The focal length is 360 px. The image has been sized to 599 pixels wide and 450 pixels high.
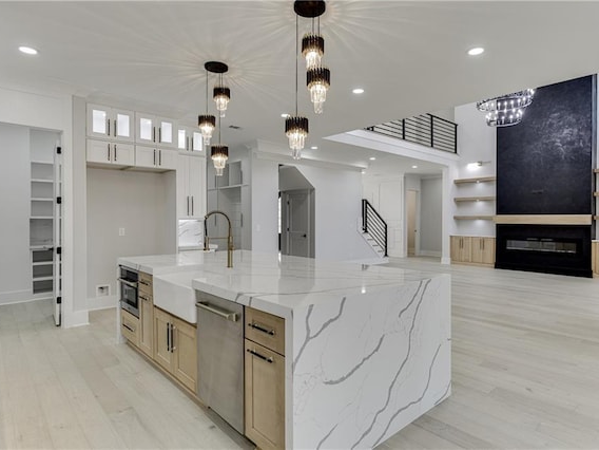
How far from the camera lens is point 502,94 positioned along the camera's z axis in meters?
4.46

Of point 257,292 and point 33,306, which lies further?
point 33,306

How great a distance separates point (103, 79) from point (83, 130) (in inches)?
32.9

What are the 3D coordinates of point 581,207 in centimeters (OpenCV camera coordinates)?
(645, -40, 804)

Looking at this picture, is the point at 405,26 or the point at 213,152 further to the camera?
the point at 213,152

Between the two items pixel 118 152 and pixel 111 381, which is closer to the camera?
pixel 111 381

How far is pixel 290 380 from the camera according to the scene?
1657mm

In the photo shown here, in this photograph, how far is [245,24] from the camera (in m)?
2.84

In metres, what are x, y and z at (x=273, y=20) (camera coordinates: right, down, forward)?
(-0.20, -1.58, 2.77)

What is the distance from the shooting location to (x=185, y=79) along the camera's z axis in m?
3.96

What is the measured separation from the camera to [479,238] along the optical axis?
9915 mm

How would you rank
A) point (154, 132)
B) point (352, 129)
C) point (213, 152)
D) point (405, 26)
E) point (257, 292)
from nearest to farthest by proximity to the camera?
1. point (257, 292)
2. point (405, 26)
3. point (213, 152)
4. point (154, 132)
5. point (352, 129)

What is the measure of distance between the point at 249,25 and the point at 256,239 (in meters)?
5.08

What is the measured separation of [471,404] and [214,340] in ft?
6.05

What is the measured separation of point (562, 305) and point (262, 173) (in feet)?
19.0

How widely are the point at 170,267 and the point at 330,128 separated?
13.2ft

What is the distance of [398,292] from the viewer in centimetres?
216

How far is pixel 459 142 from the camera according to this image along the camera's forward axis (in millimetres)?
10553

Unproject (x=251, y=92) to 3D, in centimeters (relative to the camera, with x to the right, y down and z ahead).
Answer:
(-59, -163, 440)

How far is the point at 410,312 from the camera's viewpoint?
2249mm

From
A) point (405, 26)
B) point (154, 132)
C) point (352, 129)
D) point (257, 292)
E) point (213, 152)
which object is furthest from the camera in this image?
point (352, 129)

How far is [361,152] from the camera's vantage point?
27.2ft

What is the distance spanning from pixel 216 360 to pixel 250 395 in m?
0.37
